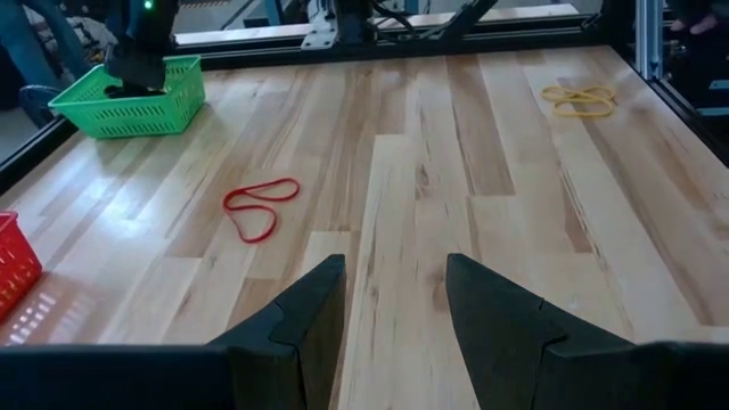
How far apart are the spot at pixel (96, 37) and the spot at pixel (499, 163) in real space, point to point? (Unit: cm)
421.8 centimetres.
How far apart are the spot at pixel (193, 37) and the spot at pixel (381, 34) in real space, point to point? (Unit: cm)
37.0 centimetres.
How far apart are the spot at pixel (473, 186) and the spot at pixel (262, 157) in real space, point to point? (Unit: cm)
22.5 centimetres.
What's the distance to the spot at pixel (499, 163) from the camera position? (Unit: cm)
35.6 centimetres.
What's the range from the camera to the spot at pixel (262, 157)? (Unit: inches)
15.9 inches.
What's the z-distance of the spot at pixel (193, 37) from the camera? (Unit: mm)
684 millimetres.
